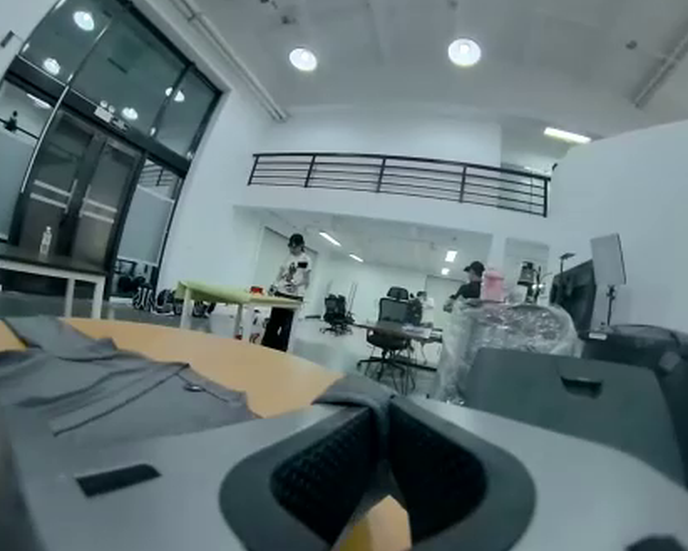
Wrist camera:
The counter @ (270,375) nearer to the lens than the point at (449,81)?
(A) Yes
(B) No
A
